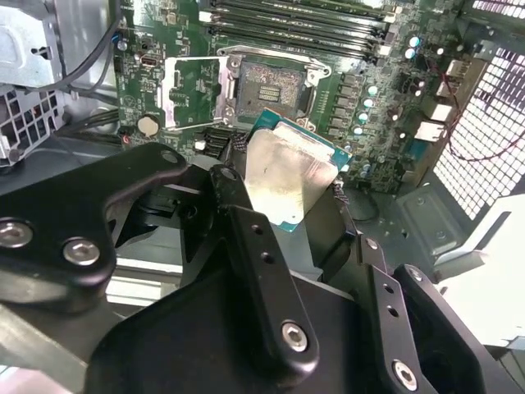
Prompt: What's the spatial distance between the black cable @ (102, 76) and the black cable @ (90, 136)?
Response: around 7.2cm

